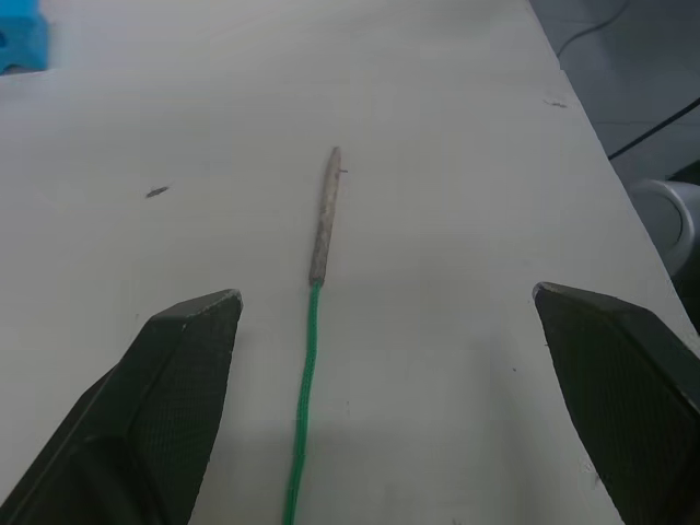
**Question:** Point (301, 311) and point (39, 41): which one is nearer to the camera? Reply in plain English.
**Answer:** Point (301, 311) is closest.

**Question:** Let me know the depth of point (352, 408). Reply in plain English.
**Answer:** It's 4.3 inches away.

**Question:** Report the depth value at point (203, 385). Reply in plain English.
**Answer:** About 3.1 inches from the camera.

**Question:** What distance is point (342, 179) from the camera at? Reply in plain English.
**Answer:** I'd say 5.8 inches.

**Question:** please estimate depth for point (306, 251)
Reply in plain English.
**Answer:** The depth is 5.2 inches.

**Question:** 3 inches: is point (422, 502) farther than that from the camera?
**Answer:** yep

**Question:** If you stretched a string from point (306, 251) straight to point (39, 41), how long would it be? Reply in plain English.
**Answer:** approx 5.6 inches

